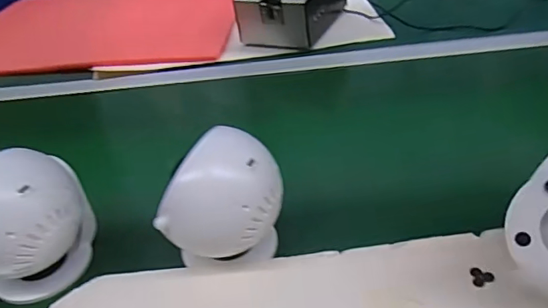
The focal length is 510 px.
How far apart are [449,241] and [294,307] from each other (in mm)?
149

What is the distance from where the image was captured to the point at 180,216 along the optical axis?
394 mm

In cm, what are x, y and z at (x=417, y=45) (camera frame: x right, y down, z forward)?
(23.2, -17.5, 81.3)

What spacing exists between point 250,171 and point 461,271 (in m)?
0.19

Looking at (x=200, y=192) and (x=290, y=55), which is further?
(x=290, y=55)

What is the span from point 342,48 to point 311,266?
1.592ft

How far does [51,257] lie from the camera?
43.3cm

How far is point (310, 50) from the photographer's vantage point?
2.684ft

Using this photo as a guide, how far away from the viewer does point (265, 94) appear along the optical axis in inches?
49.82

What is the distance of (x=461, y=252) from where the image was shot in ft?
1.40

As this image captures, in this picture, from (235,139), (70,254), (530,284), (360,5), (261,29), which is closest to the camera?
(530,284)

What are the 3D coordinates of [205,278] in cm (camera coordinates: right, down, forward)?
(-5.8, 10.8, 44.1)

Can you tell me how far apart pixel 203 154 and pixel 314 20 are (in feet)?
1.56

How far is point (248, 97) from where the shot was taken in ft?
4.20

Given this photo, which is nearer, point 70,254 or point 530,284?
point 530,284

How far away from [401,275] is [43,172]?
30.6cm

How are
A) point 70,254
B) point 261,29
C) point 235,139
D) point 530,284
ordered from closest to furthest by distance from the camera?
point 530,284 < point 235,139 < point 70,254 < point 261,29

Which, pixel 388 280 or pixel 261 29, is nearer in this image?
pixel 388 280

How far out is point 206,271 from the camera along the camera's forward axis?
1.469 ft

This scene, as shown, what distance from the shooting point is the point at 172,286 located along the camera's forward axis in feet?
1.44

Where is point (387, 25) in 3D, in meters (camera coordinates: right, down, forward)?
(0.189, -0.213, 0.837)

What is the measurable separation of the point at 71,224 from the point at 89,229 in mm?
48

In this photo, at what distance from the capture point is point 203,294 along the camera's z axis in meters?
0.43
